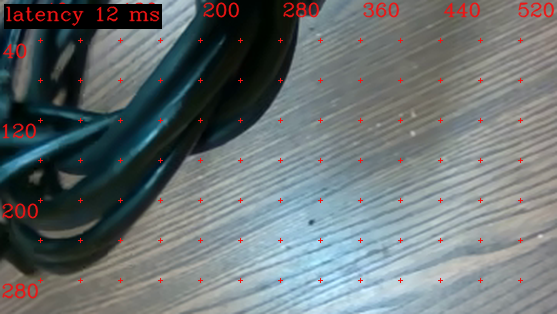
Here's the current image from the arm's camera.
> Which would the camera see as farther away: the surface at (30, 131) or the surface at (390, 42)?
the surface at (390, 42)
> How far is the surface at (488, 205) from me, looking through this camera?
roughly 282 mm
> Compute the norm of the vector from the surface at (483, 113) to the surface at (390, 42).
roughly 66 mm
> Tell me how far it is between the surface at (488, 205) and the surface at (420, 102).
roughly 68 mm
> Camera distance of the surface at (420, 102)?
roughly 289 mm
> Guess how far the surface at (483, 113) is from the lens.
roughly 284 mm
